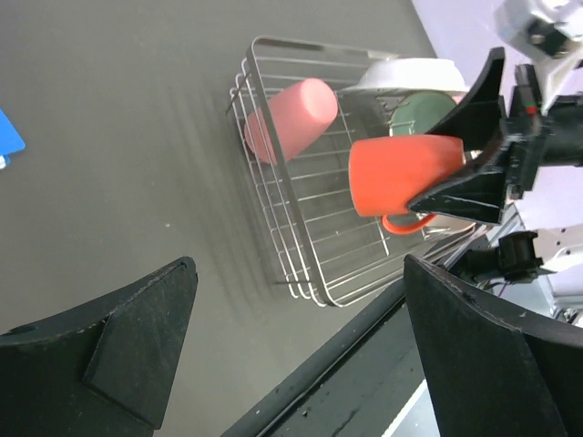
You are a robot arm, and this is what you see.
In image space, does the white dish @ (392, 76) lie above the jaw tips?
Yes.

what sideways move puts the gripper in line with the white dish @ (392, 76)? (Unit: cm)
11.9 cm right.

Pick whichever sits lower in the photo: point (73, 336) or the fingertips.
Point (73, 336).

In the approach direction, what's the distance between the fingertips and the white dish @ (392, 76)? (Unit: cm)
35.3 cm.

